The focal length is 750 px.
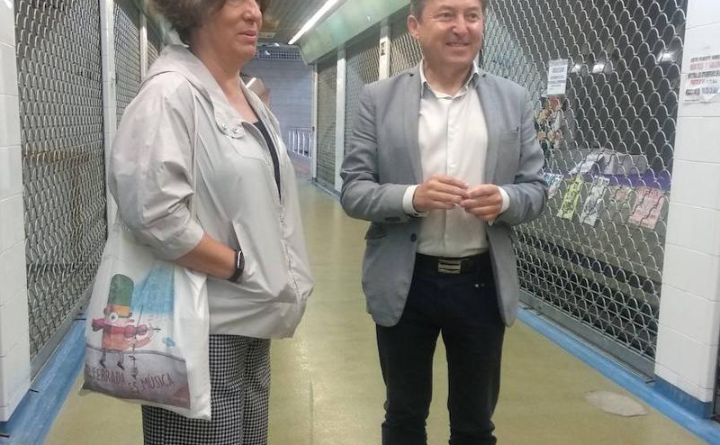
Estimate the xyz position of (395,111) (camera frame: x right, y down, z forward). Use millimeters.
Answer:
(86, -266, 1835)

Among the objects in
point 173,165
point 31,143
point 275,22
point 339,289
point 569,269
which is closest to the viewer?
point 173,165

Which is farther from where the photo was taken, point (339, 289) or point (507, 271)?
point (339, 289)

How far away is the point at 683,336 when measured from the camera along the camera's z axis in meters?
3.08

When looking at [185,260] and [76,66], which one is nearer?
[185,260]

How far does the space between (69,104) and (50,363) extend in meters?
1.65

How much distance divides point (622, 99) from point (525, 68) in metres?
1.08

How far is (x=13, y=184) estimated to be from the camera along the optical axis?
274 centimetres

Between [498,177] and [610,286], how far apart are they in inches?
91.2

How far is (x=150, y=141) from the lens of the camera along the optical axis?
133cm

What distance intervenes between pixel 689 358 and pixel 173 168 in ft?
8.12

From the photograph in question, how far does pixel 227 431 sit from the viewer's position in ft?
4.88

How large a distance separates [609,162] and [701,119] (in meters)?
1.01

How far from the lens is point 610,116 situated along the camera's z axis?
4.11 m

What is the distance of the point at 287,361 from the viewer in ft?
12.4

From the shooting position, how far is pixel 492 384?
184 centimetres

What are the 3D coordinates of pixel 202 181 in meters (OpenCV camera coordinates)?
(-0.29, -0.08, 1.41)

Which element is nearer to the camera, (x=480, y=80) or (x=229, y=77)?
(x=229, y=77)

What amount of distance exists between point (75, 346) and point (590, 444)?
2.53 m

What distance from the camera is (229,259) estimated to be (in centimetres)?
140

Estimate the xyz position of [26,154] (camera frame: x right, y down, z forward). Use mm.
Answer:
(-1524, -308, 3486)

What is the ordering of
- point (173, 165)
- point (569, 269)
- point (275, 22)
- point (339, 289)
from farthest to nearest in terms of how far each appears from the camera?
point (339, 289), point (569, 269), point (275, 22), point (173, 165)

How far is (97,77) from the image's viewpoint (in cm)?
542
